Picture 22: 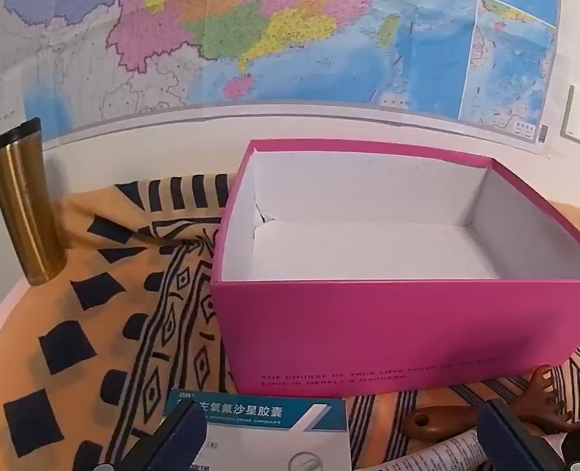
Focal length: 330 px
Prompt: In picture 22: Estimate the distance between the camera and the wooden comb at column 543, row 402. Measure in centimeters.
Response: 16.1

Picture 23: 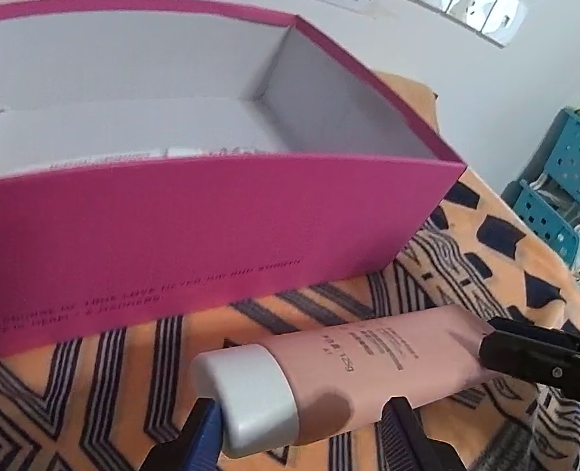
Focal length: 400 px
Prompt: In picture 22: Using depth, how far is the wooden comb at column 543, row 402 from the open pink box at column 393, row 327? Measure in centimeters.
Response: 14.5

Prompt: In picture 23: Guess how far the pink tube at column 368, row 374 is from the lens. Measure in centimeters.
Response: 13.8

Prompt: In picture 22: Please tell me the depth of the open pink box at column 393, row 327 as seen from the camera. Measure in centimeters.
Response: 15.6

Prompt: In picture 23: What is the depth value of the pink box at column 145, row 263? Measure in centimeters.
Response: 16.1

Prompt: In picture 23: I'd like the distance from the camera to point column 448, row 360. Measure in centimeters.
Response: 15.6

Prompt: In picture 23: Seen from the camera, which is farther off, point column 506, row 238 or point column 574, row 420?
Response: point column 506, row 238

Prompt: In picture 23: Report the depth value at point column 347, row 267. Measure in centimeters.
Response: 25.4

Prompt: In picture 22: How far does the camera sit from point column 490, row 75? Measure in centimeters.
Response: 32.1

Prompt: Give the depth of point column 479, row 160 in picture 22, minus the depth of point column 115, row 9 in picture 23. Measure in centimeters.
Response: 7.2

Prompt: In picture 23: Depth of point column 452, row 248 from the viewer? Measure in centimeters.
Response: 33.3

